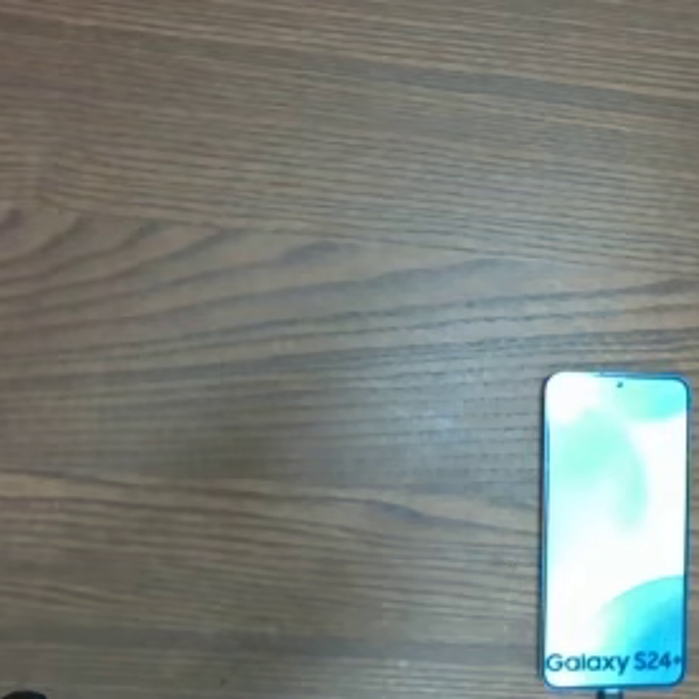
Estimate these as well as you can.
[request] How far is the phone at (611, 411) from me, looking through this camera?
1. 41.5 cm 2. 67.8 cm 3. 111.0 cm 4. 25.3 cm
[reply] 1
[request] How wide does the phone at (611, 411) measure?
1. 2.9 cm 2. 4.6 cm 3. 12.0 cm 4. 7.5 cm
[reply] 4
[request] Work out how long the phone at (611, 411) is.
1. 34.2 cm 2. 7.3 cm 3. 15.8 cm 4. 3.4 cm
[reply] 3
